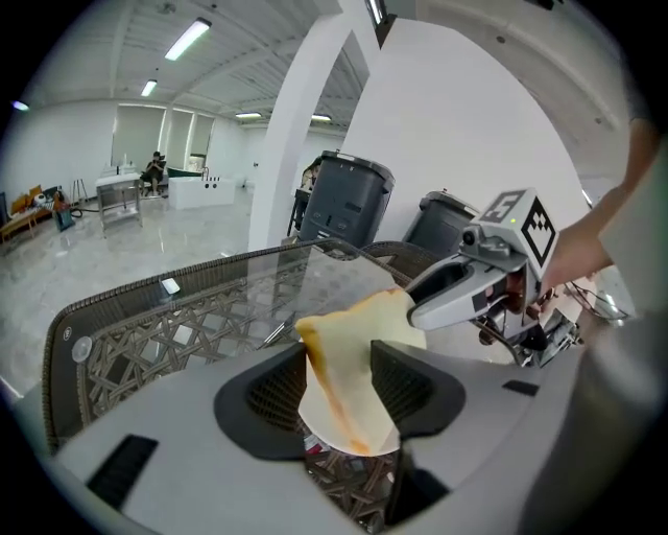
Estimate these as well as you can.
Input: Distance of point <227, 149> from the lens? Tell me briefly.
Output: Seen from the camera, point <227, 149> lies at a depth of 424 centimeters.
Input: depth from camera for point <234, 181>
Tell me briefly.
Output: The depth of point <234, 181> is 335 centimeters.
Input: Please tell me the depth of point <315, 152> as seen from the camera. Tell me briefly.
Output: Point <315, 152> lies at roughly 408 centimeters from the camera.
Input: What distance is there between point <315, 152> and point <429, 285>? Tell me briefly.
Output: distance from point <315, 152> to point <429, 285> is roughly 526 centimeters
Input: I'd like the distance from the camera to point <395, 124>. Tell me briefly.
Output: The camera is separated from point <395, 124> by 133 centimeters.
